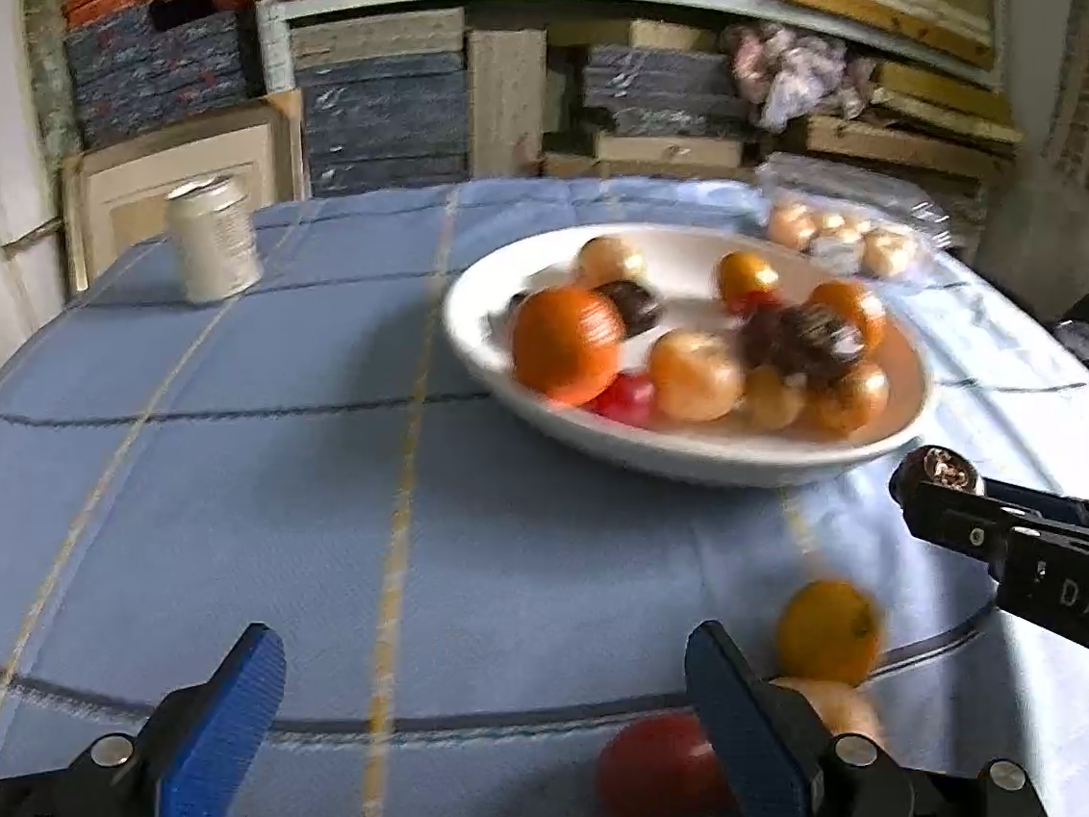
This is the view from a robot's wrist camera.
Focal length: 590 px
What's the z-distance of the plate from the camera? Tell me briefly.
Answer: It's about 0.191 m away.
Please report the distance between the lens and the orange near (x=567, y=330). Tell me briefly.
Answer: I'd say 0.211 m.
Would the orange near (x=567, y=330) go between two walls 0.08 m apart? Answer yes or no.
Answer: Yes.
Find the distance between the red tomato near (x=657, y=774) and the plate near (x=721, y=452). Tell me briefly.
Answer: Roughly 0.109 m in a straight line.
